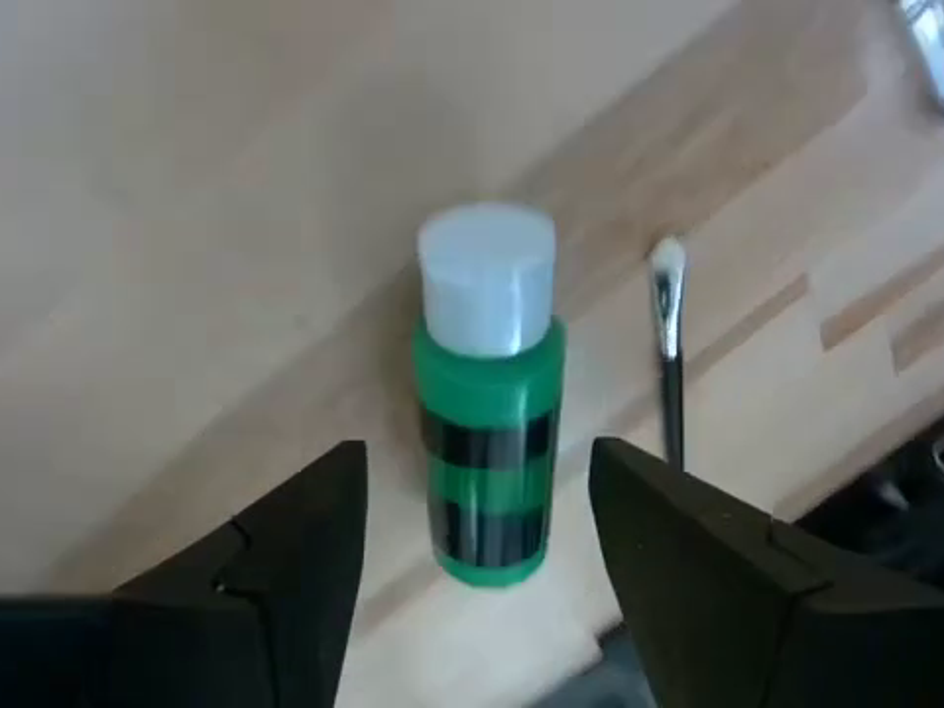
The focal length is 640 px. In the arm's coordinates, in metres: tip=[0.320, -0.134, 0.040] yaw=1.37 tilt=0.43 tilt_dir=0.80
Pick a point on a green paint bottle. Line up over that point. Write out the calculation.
Green paint bottle: at (486, 443)
Spot straight below the gripper: (443, 401)
Gap right in the picture ~ 0.008 m
Gap up in the picture ~ -0.009 m
Picture right, in the arm's axes = (cos(yaw), sin(yaw)) = (cos(1.37), sin(1.37)) = (0.199, 0.980)
Picture up, in the arm's axes = (-sin(yaw), cos(yaw)) = (-0.980, 0.199)
Move = gap right * picture right + gap up * picture up = 0.008 * (0.199, 0.980) + (-0.009) * (-0.980, 0.199) = (0.010, 0.006) m
New position = tip + move = (0.320, -0.134) + (0.010, 0.006) = (0.330, -0.128) m
Length of the move = sqrt(0.010**2 + 0.006**2) = 0.012 m
Lined up before the move (within 0.02 m)? 0.012 < 0.02, so yes
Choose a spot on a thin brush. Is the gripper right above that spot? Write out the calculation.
Thin brush: at (667, 364)
Spot straight below the gripper: (443, 401)
Gap right in the picture ~ 0.083 m
Gap up in the picture ~ -0.028 m, ignoring height (the point only appears above the landing spot because of the viewpoint)
Picture right, in the arm's axes = (cos(yaw), sin(yaw)) = (cos(1.37), sin(1.37)) = (0.199, 0.980)
Picture up, in the arm's axes = (-sin(yaw), cos(yaw)) = (-0.980, 0.199)
Move = gap right * picture right + gap up * picture up = 0.083 * (0.199, 0.980) + (-0.028) * (-0.980, 0.199) = (0.044, 0.076) m
New position = tip + move = (0.320, -0.134) + (0.044, 0.076) = (0.364, -0.058) m
Length of the move = sqrt(0.044**2 + 0.076**2) = 0.088 m
Lined up (within 0.02 m)? 0.088 >= 0.02, so no
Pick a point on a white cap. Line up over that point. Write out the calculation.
White cap: at (486, 272)
Spot straight below the gripper: (443, 401)
Gap right in the picture ~ 0.008 m
Gap up in the picture ~ 0.027 m
Picture right, in the arm's axes = (cos(yaw), sin(yaw)) = (cos(1.37), sin(1.37)) = (0.199, 0.980)
Picture up, in the arm's axes = (-sin(yaw), cos(yaw)) = (-0.980, 0.199)
Move = gap right * picture right + gap up * picture up = 0.008 * (0.199, 0.980) + 0.027 * (-0.980, 0.199) = (-0.025, 0.013) m
New position = tip + move = (0.320, -0.134) + (-0.025, 0.013) = (0.295, -0.121) m
Length of the move = sqrt((-0.025)**2 + 0.013**2) = 0.028 m
Lined up before the move (within 0.02 m)? 0.028 >= 0.02, so no
